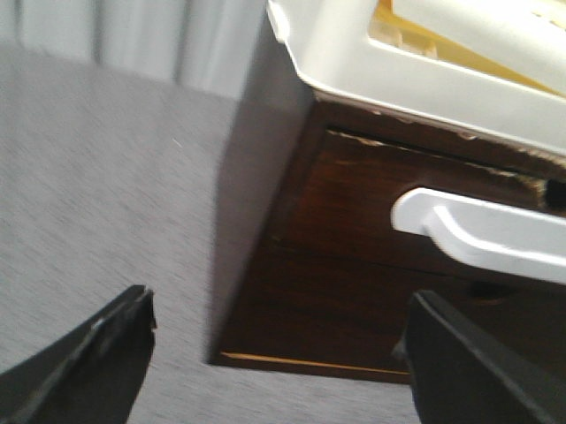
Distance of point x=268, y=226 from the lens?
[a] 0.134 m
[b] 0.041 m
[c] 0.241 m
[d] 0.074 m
c
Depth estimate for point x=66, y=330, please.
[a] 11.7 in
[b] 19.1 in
a
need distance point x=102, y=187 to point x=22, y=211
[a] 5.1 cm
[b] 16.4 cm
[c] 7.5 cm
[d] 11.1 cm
c
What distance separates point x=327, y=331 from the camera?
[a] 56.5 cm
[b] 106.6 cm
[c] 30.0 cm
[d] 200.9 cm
c
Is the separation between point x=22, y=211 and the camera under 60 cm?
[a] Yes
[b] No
a
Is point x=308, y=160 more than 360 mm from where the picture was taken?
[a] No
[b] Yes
a
